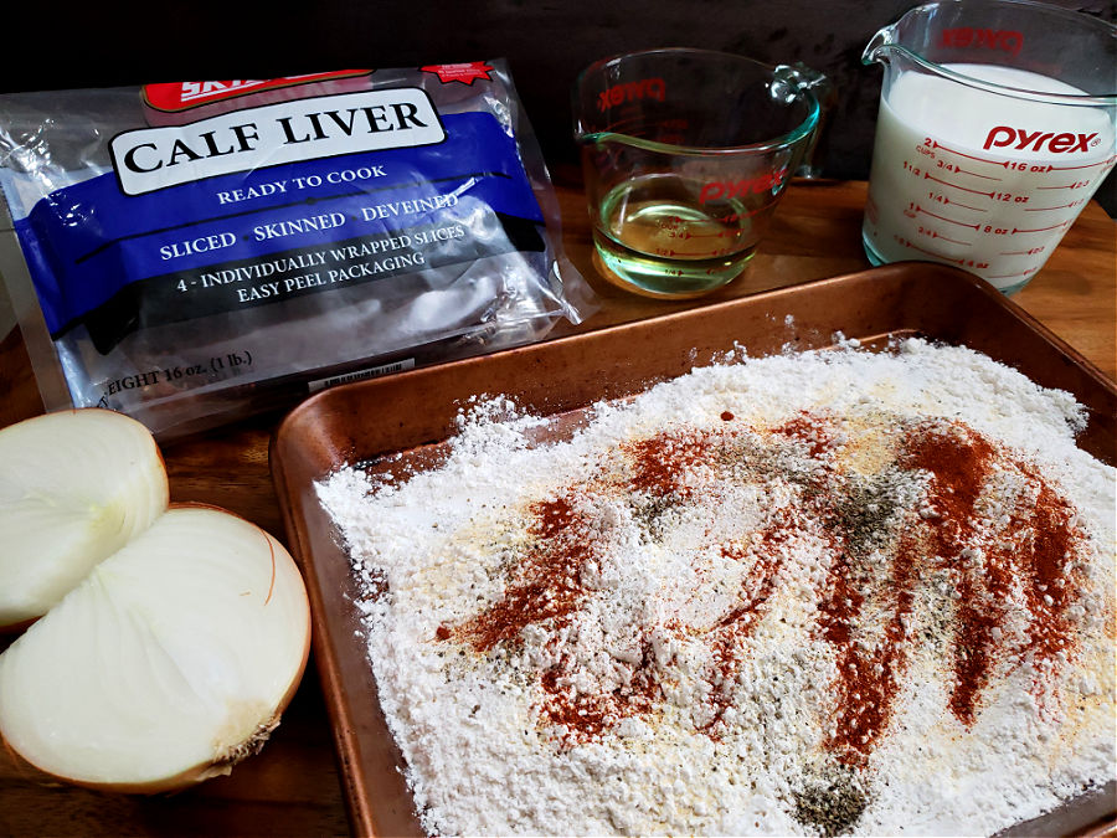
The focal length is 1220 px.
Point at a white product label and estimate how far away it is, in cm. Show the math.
Pixel: (273, 137)
Edges: (114, 164), (435, 112)
Span in the image = sqrt((435 - 114)^2 + (164 - 112)^2) = 325 px
Actual span: about 12.9 cm
Depth = focal length * actual span / span in the image = 1220 * 12.9 / 325 = 48.4 cm
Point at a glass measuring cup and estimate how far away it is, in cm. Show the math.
Pixel: (688, 163)
Edges: (613, 282), (752, 61)
Span in the image = sqrt((752 - 613)^2 + (282 - 61)^2) = 261 px
Actual span: about 11.4 cm
Depth = focal length * actual span / span in the image = 1220 * 11.4 / 261 = 53.3 cm
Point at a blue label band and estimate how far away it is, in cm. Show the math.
Pixel: (273, 229)
Edges: (31, 273), (530, 188)
Span in the image = sqrt((530 - 31)^2 + (273 - 188)^2) = 506 px
Actual span: about 19.6 cm
Depth = focal length * actual span / span in the image = 1220 * 19.6 / 506 = 47.3 cm
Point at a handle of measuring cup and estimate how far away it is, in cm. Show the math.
Pixel: (825, 103)
Edges: (798, 61), (819, 176)
Span in the image = sqrt((819 - 798)^2 + (176 - 61)^2) = 117 px
Actual span: about 5.0 cm
Depth = focal length * actual span / span in the image = 1220 * 5.0 / 117 = 52.1 cm
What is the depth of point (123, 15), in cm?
52.7
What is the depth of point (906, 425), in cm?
46.3
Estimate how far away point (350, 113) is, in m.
0.496
